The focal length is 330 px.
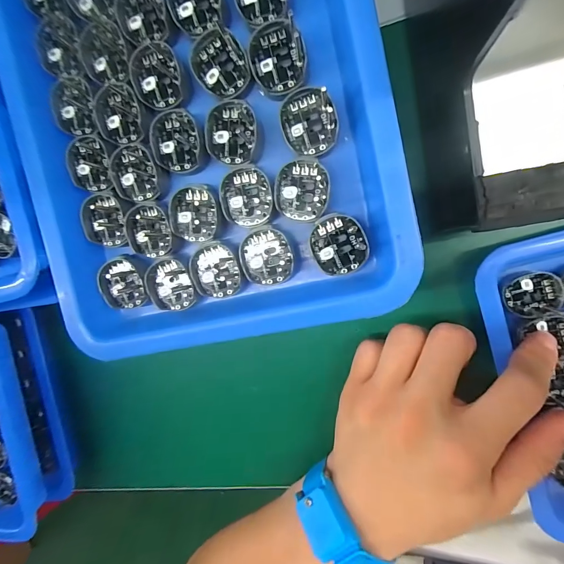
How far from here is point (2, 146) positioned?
0.164 metres

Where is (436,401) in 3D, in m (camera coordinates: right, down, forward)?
(0.078, 0.060, 0.167)

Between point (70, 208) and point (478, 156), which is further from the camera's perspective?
point (70, 208)

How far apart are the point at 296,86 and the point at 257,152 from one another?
0.109 ft

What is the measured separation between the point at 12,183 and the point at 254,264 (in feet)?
0.423

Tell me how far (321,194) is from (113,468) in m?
0.341

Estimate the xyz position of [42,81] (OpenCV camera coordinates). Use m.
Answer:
(-0.122, -0.102, 0.168)

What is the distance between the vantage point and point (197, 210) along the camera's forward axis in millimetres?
162

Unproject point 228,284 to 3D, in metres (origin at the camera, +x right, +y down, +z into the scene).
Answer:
(-0.026, 0.001, 0.163)

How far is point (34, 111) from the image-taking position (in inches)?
6.59

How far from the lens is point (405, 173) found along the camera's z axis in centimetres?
12.9

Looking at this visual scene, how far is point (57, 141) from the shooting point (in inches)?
6.64

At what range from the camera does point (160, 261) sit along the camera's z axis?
168 mm

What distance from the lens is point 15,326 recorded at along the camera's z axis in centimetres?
25.9

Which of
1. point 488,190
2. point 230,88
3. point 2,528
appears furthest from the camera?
point 2,528

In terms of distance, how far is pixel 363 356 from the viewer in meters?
0.201

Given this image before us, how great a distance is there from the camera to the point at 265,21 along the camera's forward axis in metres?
0.146

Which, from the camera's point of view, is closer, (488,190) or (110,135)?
(488,190)

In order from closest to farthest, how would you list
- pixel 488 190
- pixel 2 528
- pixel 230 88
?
pixel 488 190, pixel 230 88, pixel 2 528

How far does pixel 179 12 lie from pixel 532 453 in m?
0.274

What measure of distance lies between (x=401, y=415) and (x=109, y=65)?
23.3 cm

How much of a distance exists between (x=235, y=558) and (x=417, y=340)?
23.0 cm

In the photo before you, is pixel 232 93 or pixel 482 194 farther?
pixel 232 93
